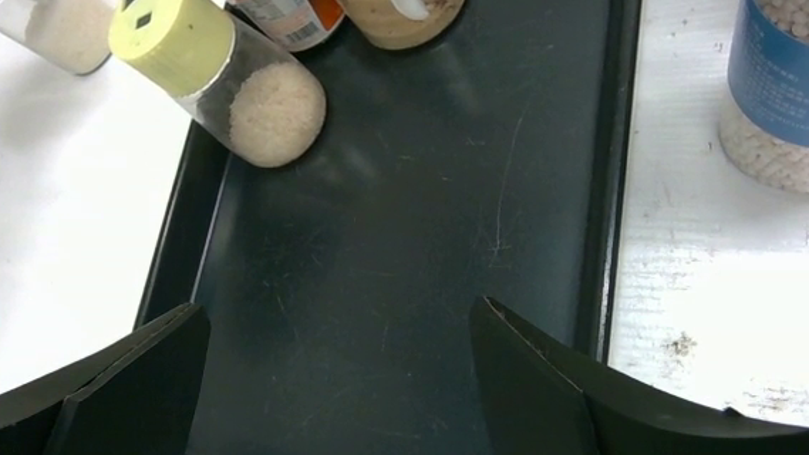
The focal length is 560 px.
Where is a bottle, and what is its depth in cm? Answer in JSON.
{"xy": [232, 78], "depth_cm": 26.5}
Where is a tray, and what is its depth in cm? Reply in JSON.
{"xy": [459, 178], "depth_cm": 26.7}
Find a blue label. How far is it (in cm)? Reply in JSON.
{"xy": [769, 61], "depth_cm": 14.9}
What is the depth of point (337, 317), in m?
0.28
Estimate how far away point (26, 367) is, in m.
0.39
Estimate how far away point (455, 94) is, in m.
0.28
